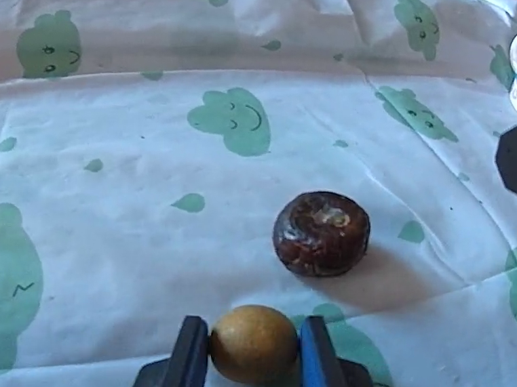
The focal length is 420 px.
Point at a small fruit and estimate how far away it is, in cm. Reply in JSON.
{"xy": [255, 352], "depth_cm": 11.3}
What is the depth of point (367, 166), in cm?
20.7
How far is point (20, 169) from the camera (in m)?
0.172
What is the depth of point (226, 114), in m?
0.224
